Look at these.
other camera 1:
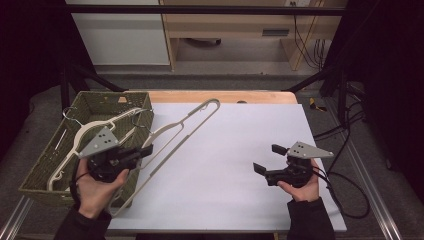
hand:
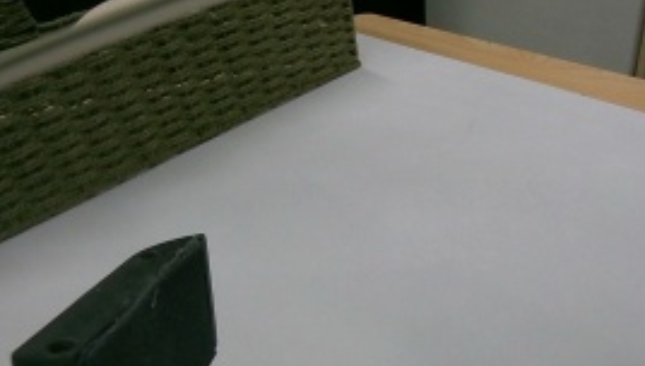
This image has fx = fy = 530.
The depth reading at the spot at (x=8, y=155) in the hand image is 401 mm.
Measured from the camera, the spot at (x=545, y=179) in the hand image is 353 mm away.
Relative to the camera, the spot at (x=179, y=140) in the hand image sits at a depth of 471 mm.
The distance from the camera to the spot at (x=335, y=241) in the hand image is 343 mm.
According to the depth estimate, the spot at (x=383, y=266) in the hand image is 316 mm from the camera.
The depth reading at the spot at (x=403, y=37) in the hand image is 639 mm.
